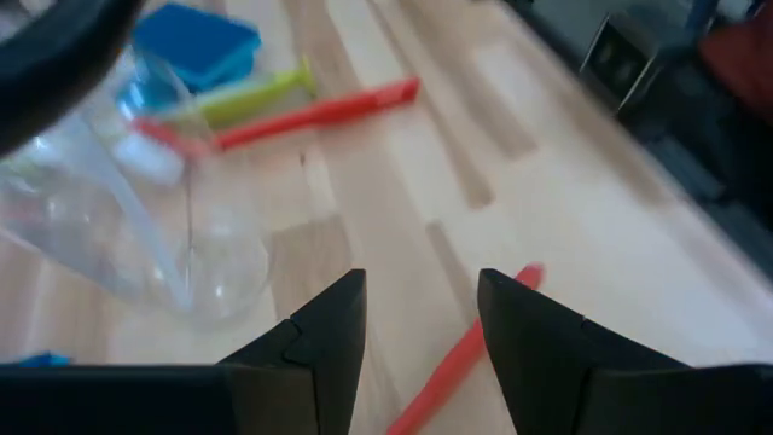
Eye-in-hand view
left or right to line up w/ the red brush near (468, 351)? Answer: Right, that's it.
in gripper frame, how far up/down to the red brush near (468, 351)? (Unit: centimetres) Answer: You'd move 6.3 centimetres down.
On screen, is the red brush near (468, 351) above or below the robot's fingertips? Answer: In the image, the red brush near (468, 351) is below the robot's fingertips.
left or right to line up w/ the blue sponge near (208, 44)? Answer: Left, that's it.
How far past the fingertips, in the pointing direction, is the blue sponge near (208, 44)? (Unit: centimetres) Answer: It's 22.5 centimetres.
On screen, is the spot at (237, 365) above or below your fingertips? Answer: The spot at (237, 365) appears below the fingertips in the photo.
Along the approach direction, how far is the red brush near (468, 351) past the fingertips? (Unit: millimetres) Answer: Around 53 millimetres to go.
